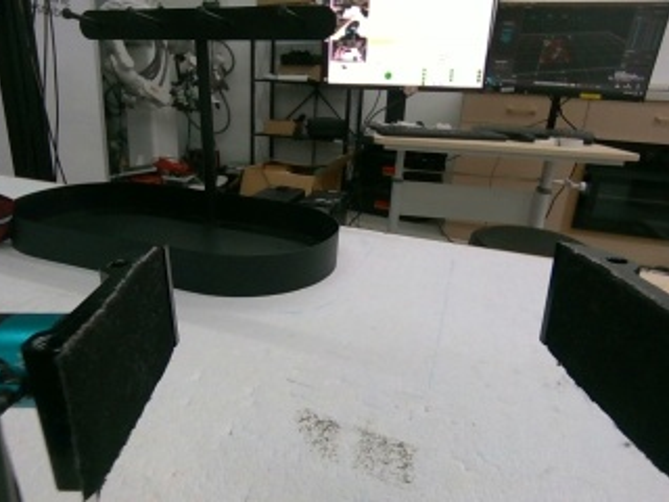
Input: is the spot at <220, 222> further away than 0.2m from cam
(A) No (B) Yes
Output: B
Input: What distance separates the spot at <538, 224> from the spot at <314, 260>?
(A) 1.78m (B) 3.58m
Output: A
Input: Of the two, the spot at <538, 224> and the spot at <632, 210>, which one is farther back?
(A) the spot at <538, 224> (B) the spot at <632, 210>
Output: B
